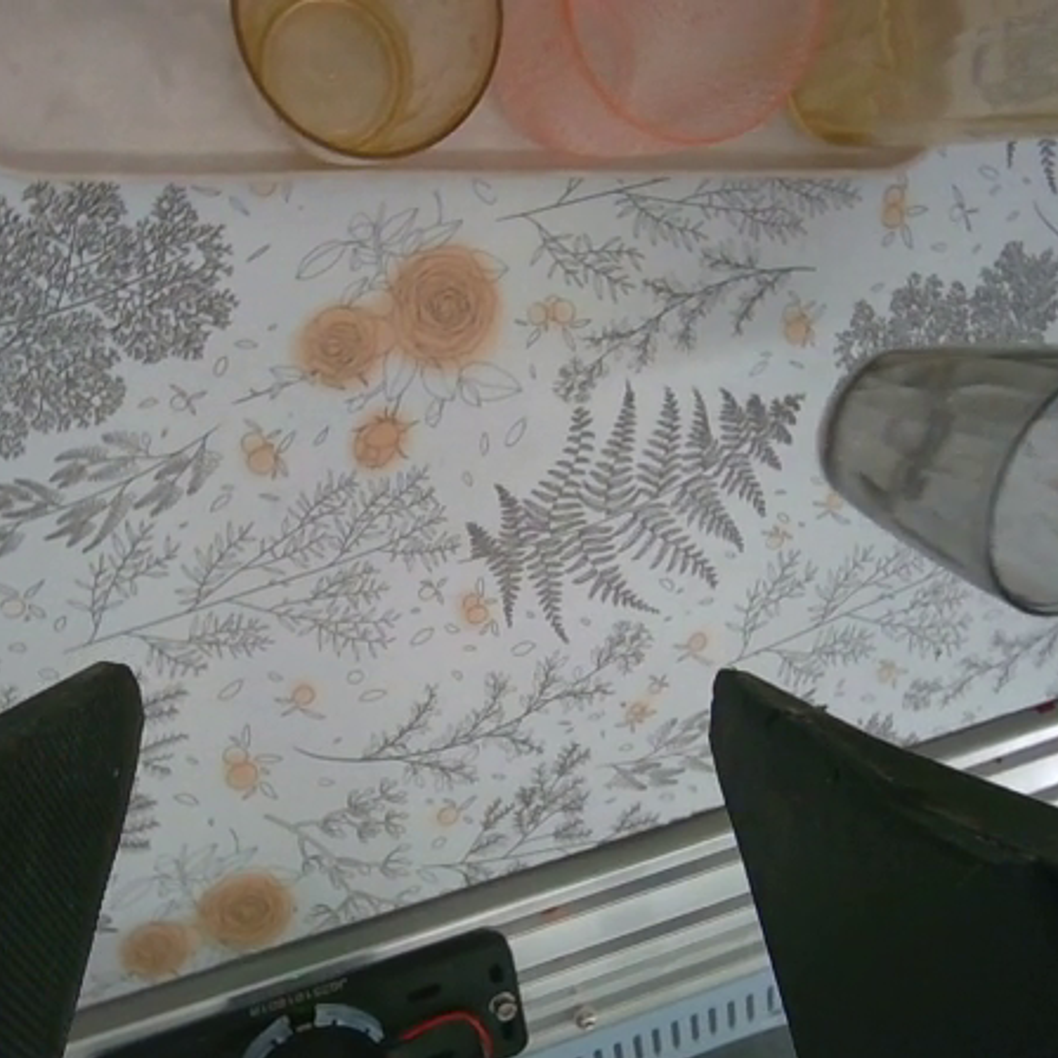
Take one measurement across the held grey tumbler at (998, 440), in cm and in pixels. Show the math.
Actual size: about 7.0 cm
Edge pixels: (998, 348), (998, 596)
Size in pixels = 596 - 348 = 248 px
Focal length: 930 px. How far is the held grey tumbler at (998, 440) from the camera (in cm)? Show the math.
Distance = focal length * actual size / size in pixels = 930 * 7.0 / 248 = 26.2 cm
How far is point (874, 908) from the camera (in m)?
0.093
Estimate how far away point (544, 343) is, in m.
0.363
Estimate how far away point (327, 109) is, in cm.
31.7
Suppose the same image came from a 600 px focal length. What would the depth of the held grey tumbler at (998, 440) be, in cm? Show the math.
Distance = focal length * actual size / size in pixels = 600 * 7.0 / 248 = 16.9 cm
